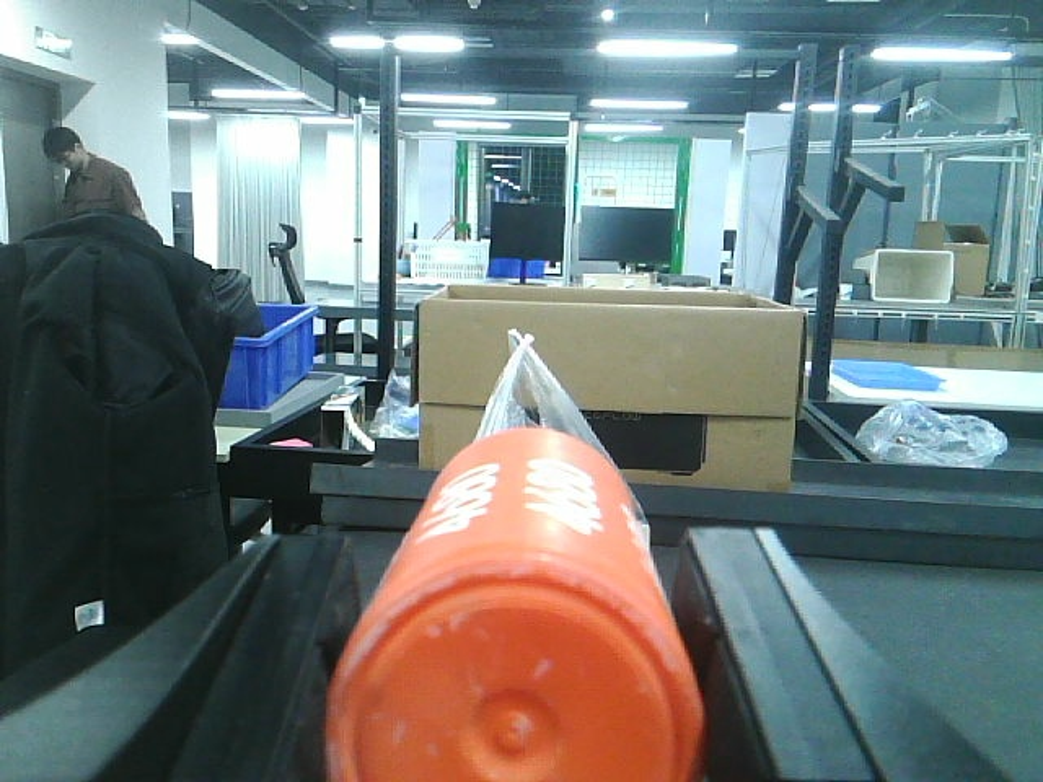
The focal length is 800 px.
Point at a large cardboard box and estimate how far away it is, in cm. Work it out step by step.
Position in the image: (682, 378)
Endpoints: (417, 371), (800, 394)
Span in the image = sqrt((800 - 417)**2 + (394 - 371)**2) = 384 px
Real span ~ 45.4 cm
Depth = focal length * real span / span in the image = 800 * 45.4 / 384 = 94.6 cm
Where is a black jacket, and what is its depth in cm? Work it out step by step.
Position in the image: (114, 326)
Endpoints: (116, 215), (116, 624)
Span in the image = 624 - 215 = 409 px
Real span ~ 56.5 cm
Depth = focal length * real span / span in the image = 800 * 56.5 / 409 = 110.5 cm
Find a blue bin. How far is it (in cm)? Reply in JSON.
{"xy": [269, 365], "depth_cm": 156.5}
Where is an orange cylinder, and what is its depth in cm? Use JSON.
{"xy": [515, 650], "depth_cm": 8.1}
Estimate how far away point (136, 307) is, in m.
1.062
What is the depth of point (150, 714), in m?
0.066
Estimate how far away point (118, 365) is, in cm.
102.7
